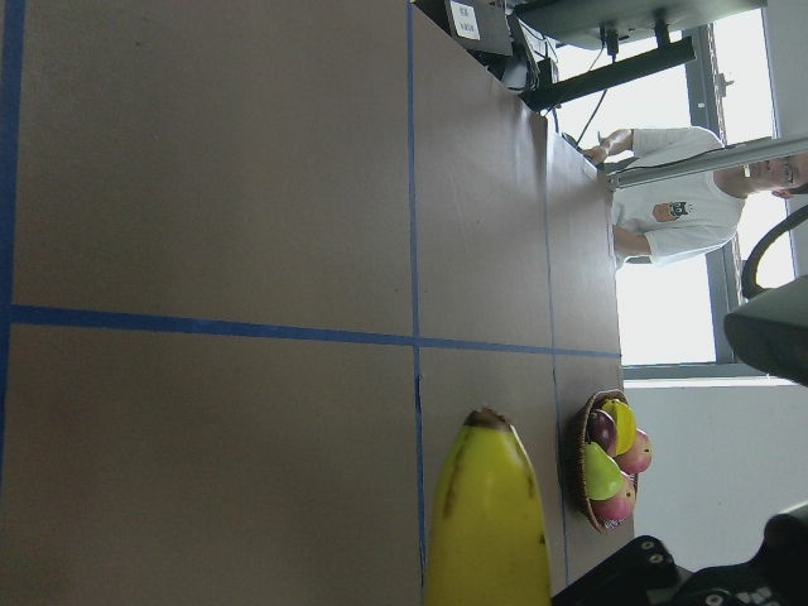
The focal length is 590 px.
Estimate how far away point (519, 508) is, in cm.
18.8
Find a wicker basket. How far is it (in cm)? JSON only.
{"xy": [573, 470], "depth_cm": 93.8}
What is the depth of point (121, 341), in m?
0.361
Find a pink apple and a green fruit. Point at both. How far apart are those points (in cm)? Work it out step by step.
Pink apple: pixel (615, 508), depth ~ 94.0 cm
Green fruit: pixel (601, 472), depth ~ 89.7 cm
Gap in the image plane ~ 7.8 cm
Depth gap = 94.0 - 89.7 = 4.3 cm
Distance = sqrt(gap in the image plane**2 + depth gap**2) = sqrt(7.8**2 + 4.3**2) = 8.9 cm
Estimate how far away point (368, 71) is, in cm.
59.9
